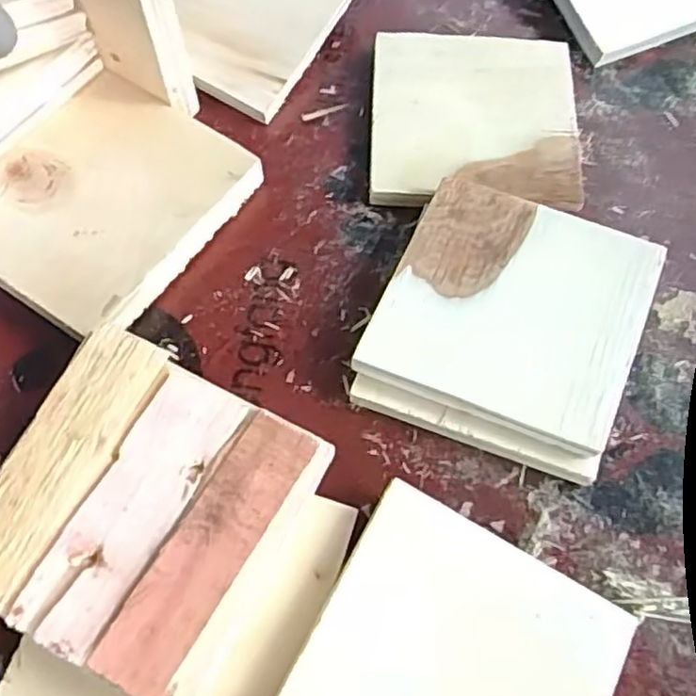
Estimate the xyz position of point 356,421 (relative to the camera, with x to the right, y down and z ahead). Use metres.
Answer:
(0.003, 0.028, 0.251)

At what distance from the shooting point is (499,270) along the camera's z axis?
9.95 inches

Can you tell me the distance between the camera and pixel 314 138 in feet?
0.994

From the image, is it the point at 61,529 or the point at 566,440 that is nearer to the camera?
the point at 61,529

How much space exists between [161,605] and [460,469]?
0.369 feet

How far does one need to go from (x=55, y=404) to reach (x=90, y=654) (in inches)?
3.04

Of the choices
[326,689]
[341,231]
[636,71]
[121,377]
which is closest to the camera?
[326,689]

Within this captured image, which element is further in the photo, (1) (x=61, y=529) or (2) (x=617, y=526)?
(2) (x=617, y=526)

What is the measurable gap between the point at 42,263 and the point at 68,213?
0.080 ft

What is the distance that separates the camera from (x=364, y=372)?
0.244 metres

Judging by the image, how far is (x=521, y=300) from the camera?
0.247 meters

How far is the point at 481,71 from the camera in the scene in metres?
0.303

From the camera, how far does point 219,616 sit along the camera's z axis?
0.192m

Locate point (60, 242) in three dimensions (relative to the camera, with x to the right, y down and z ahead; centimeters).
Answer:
(-11.2, -4.1, 26.0)

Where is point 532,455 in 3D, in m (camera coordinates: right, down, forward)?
(0.065, 0.038, 0.235)

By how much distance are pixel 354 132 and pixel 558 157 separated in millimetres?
91

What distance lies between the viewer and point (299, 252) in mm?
280

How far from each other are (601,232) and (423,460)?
0.113 m

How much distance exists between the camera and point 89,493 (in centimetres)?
20.5

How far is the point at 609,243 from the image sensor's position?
25.7 centimetres

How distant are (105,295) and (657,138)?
0.821ft

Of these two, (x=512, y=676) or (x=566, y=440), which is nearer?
(x=512, y=676)

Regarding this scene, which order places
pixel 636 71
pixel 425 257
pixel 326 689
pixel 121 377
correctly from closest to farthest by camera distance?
pixel 326 689, pixel 121 377, pixel 425 257, pixel 636 71
